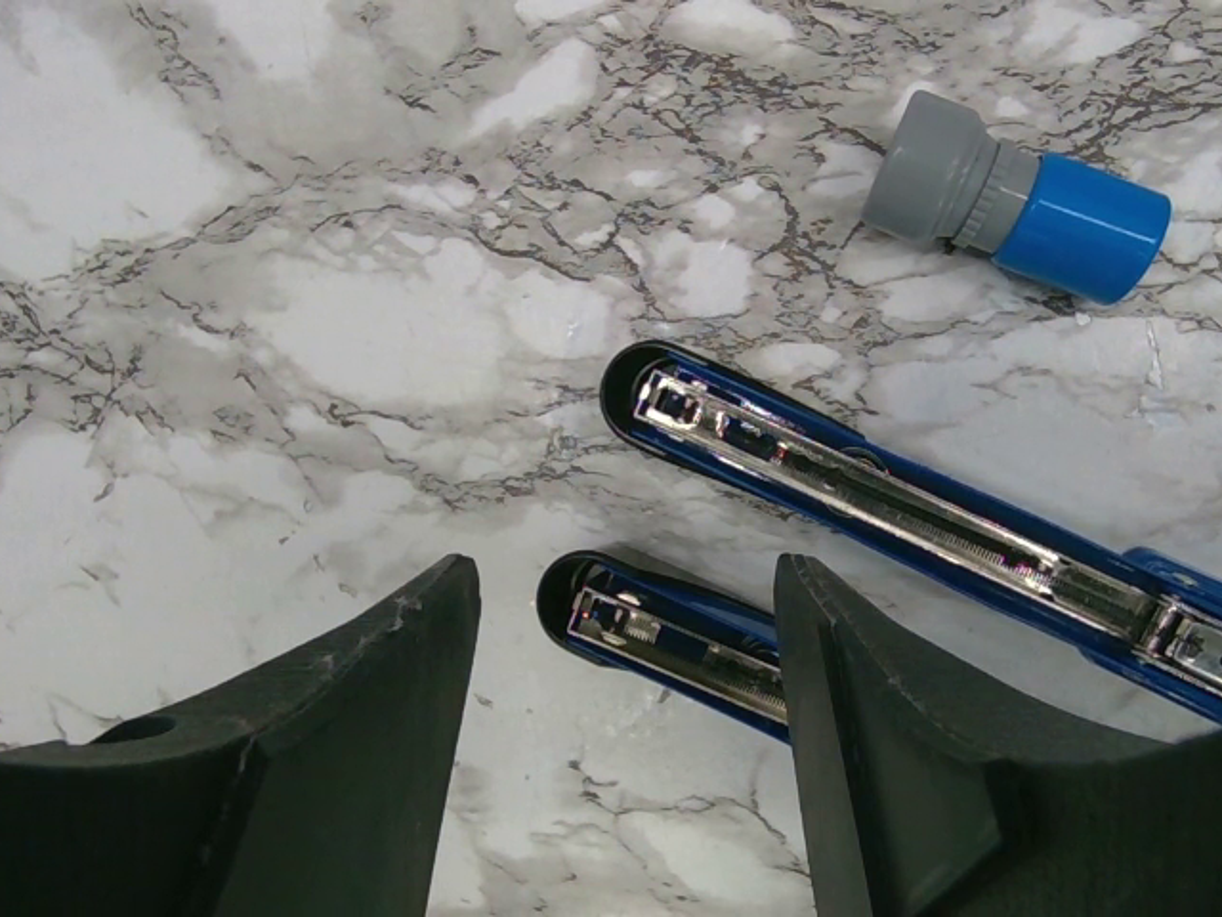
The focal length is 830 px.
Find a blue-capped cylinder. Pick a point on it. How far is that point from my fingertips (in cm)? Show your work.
Where the fingertips would meet: pixel (629, 573), depth: about 14.9 cm
Blue-capped cylinder: pixel (1070, 224), depth: about 18.5 cm
Forward = object depth - fingertip depth = 18.5 - 14.9 = 3.6 cm
Right of the fingertips: about 9.7 cm
Down from the fingertips: about -7.4 cm
Distance = sqrt(forward^2 + right^2 + down^2) = sqrt(3.6^2 + 9.7^2 + (-7.4)^2) = 12.7 cm
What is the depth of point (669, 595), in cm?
20.8
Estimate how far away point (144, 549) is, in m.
0.265
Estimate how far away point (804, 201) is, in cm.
22.1
